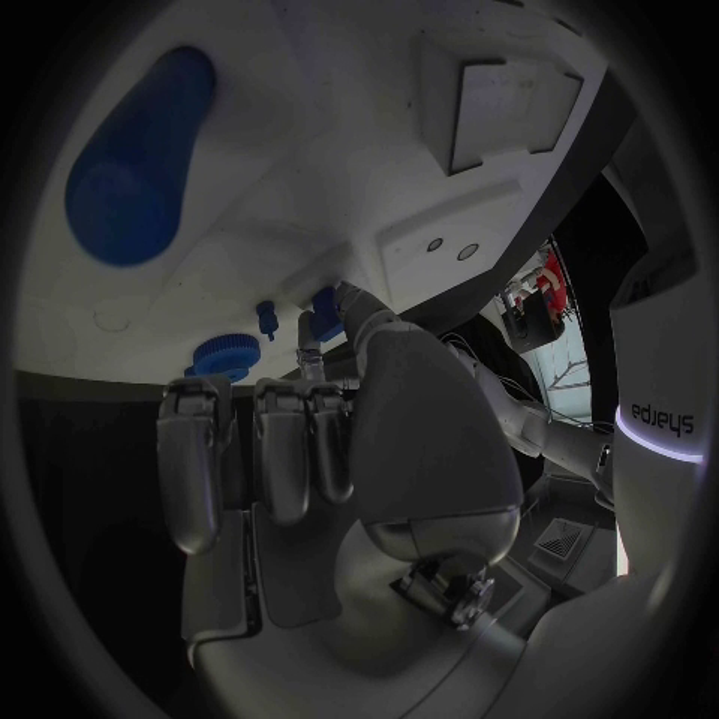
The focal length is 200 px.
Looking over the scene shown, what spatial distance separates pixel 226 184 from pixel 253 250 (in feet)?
0.151

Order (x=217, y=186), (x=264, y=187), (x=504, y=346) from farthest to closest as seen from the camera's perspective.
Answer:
(x=504, y=346)
(x=264, y=187)
(x=217, y=186)

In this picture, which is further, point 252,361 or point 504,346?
point 504,346

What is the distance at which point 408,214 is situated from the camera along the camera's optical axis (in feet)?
0.354

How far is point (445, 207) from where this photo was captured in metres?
0.107

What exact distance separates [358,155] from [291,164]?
28 mm

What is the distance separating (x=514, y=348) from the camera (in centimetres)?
138.1

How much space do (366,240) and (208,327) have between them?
12.0 centimetres

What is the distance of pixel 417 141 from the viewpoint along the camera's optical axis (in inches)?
2.62

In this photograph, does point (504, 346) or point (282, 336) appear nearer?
point (282, 336)

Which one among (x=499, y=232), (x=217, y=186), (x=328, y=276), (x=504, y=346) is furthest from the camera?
(x=504, y=346)

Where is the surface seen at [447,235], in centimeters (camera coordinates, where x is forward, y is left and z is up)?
(12.7, -6.8, 7.2)

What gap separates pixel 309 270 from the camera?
11.8cm

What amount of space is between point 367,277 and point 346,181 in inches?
3.16

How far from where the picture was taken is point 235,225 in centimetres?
7.1

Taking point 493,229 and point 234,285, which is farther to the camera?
point 493,229

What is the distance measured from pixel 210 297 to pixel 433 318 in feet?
1.251

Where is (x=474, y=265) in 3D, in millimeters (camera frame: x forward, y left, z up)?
(199, -138, 86)

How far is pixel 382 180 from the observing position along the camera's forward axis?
82 millimetres

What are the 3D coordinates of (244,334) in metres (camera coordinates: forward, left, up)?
(0.154, 0.093, 0.016)

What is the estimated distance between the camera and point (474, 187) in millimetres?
98

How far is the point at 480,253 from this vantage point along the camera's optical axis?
174 mm
